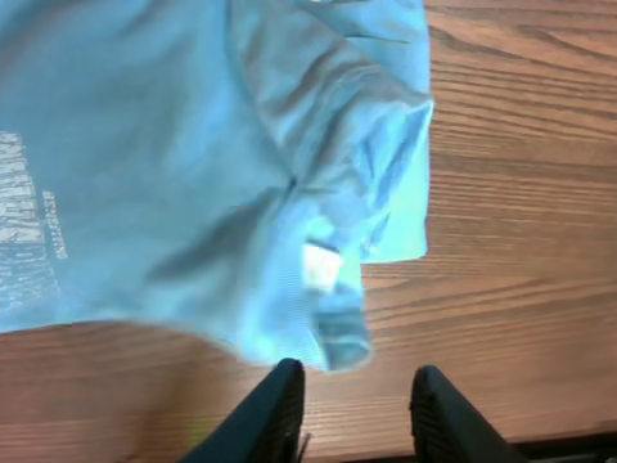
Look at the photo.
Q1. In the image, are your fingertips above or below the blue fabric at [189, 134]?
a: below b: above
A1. a

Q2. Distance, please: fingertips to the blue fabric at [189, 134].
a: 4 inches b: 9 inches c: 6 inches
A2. c

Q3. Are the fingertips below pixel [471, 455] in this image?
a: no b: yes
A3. a

